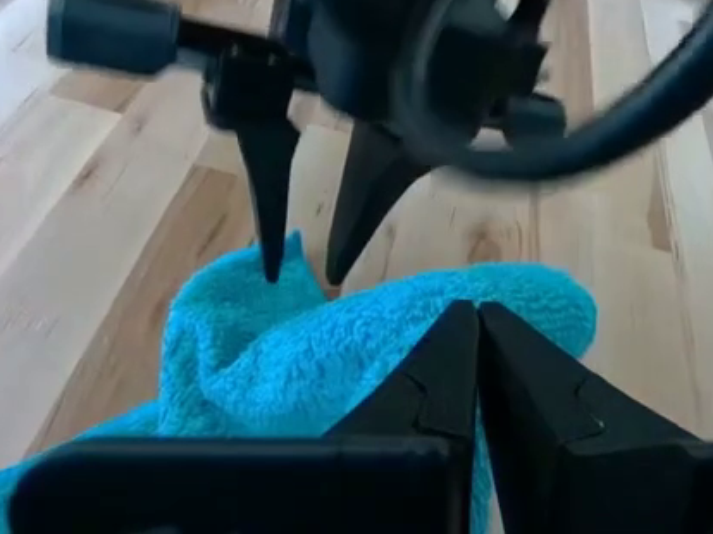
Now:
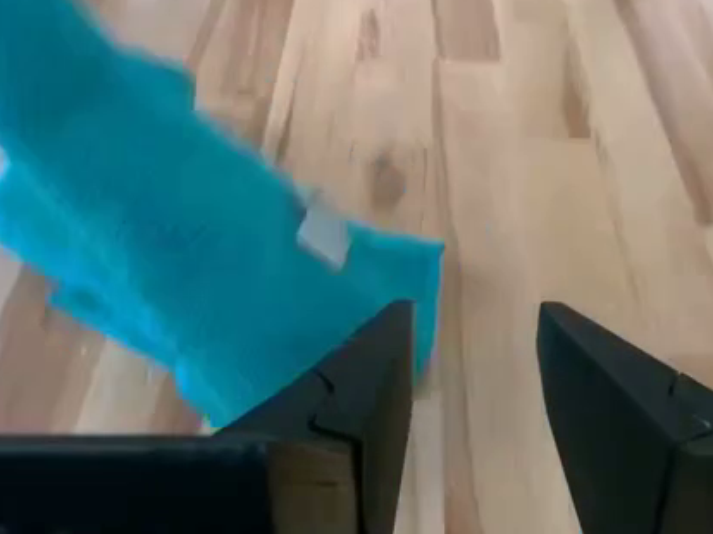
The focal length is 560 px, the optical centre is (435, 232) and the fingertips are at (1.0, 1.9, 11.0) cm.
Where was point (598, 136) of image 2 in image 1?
[678, 253]
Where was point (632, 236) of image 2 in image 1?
[700, 358]
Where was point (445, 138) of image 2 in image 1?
[539, 221]
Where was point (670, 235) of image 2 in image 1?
out of view
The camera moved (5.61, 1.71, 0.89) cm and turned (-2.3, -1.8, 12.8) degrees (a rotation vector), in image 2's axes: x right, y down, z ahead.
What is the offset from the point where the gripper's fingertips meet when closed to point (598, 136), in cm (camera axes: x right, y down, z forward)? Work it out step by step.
Match in image 1: (678, 253)
Lens distortion: small
With the camera's turn undone = (678, 253) rotated by (2.3, 1.8, -12.8) degrees = (695, 174)
Shift in x = 695 - 598 = 97 px
Pixels from centre = 695 - 435 = 260 px
Depth = (focal length × move right - pixels from centre × move ahead) / shift = (560 × 5.61 - 260 × 0.89) / 97 = (3141.6 - 231.4) / 97 = 2910.2 / 97 = 30.0 cm
Right of the camera = (x - centre x) × depth / focal length = (598 - 435) × 30.0 / 560 = 8.7 cm
Down from the camera = (y - centre y) × depth / focal length = (136 - 232) × 30.0 / 560 = -5.1 cm
Offset = (right, down, depth) - fingertips = (8.7, -5.1, 30.0) - (1.0, 1.9, 11.0) = (7.7, -7.0, 19.0) cm
Between the fingers? no
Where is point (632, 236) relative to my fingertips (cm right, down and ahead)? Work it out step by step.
Match in image 1: (700, 358)
Lens distortion: small
With the camera's turn undone = (700, 358) rotated by (2.3, 1.8, -12.8) degrees = (739, 272)
Shift in x = 739 - 632 = 107 px
Pixels from centre = 739 - 435 = 304 px
Depth = (focal length × move right - pixels from centre × move ahead) / shift = (560 × 5.61 - 304 × 0.89) / 107 = (3141.6 - 270.56) / 107 = 2871.04 / 107 = 26.8 cm
Right of the camera = (x - centre x) × depth / focal length = (632 - 435) × 26.8 / 560 = 9.4 cm
Down from the camera = (y - centre y) × depth / focal length = (236 - 232) × 26.8 / 560 = 0.2 cm
Offset = (right, down, depth) - fingertips = (9.4, 0.2, 26.8) - (1.0, 1.9, 11.0) = (8.4, -1.7, 15.8) cm
Between the fingers? no
